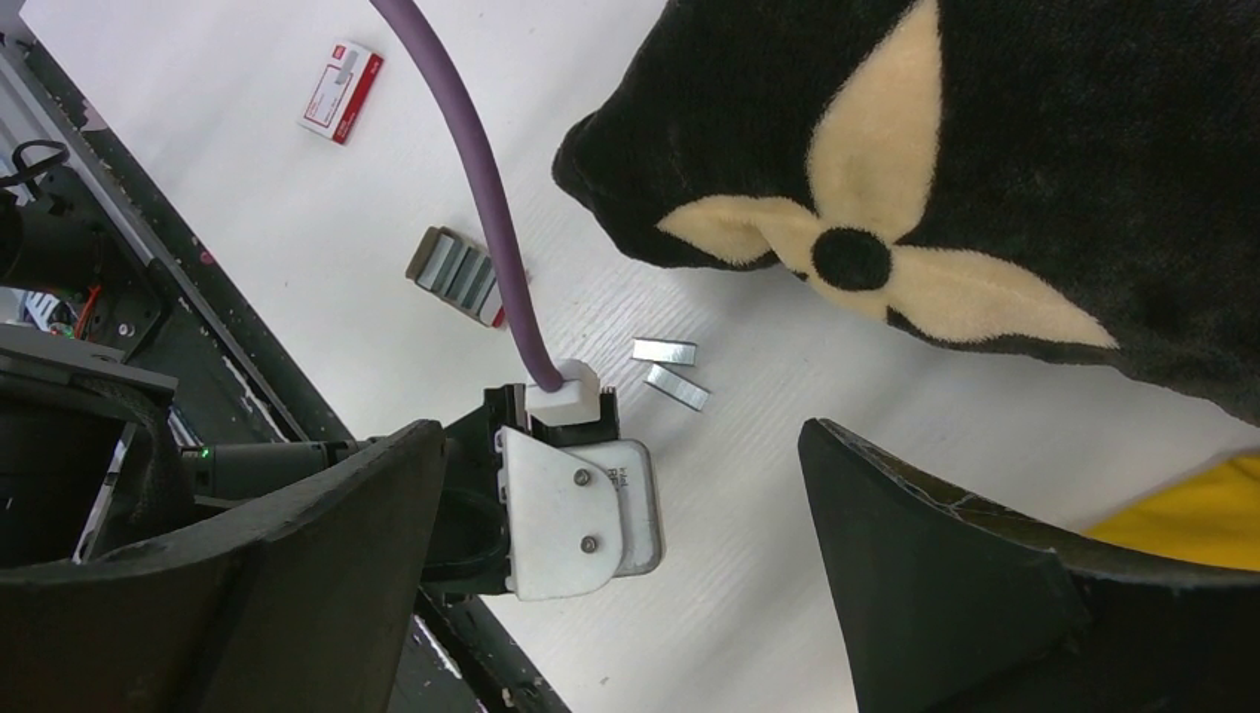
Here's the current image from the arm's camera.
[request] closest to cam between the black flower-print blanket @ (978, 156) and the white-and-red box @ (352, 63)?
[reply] The black flower-print blanket
